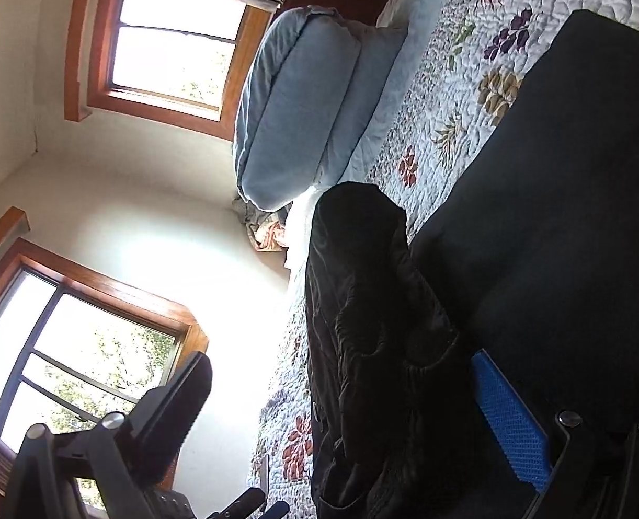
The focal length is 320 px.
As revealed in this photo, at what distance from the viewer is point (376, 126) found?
0.829 m

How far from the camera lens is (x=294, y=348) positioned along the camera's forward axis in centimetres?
90.9

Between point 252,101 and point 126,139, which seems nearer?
point 252,101

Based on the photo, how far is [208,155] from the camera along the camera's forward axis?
2.300 metres

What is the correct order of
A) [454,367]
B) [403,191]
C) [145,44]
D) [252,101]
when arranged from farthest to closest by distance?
[145,44] > [252,101] > [403,191] > [454,367]

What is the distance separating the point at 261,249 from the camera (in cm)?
236.3

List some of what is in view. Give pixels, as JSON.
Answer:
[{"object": "pants", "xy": [575, 244]}]

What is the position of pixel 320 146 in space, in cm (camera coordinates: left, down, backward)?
(0.0, -37.0, -100.9)

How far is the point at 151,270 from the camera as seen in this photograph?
1950 mm

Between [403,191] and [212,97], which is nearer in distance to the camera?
[403,191]

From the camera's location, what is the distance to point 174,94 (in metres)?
2.047

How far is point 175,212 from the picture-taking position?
2.379m

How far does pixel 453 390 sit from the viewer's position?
111 millimetres

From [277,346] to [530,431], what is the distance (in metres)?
1.224

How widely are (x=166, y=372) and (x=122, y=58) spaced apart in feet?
7.725

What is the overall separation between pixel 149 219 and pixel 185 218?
0.971 ft

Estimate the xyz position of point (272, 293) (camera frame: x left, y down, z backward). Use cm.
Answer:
(32.4, 23.4, -220.1)

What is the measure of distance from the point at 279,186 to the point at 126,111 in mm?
1940
